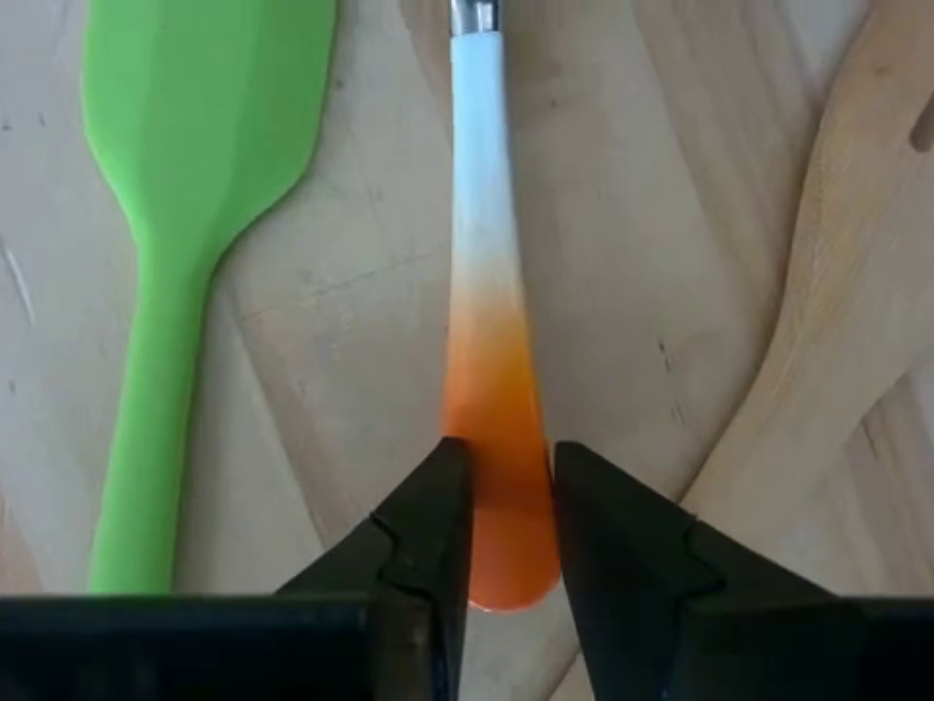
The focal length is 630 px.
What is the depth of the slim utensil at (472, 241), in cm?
9.3
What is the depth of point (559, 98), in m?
0.097
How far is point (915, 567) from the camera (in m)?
0.108
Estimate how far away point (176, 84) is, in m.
0.086
